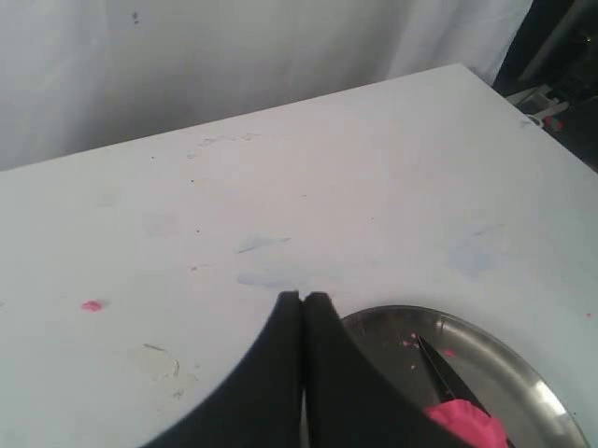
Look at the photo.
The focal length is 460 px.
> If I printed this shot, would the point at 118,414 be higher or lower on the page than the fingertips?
lower
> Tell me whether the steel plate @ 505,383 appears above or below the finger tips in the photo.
below
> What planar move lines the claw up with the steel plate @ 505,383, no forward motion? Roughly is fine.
right: 17 centimetres, down: 20 centimetres
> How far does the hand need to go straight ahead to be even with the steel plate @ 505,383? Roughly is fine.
20 centimetres
